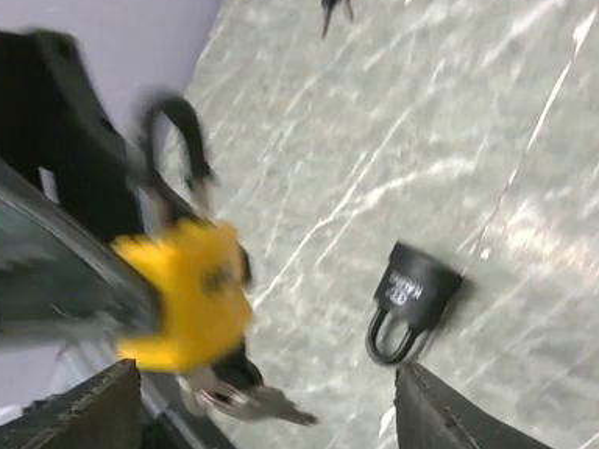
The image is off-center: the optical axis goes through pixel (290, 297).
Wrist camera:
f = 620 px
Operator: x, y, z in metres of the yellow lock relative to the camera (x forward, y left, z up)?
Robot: 0.172, 0.027, 0.010
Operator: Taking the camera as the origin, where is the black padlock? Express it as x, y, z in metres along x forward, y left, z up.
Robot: 0.432, -0.088, 0.003
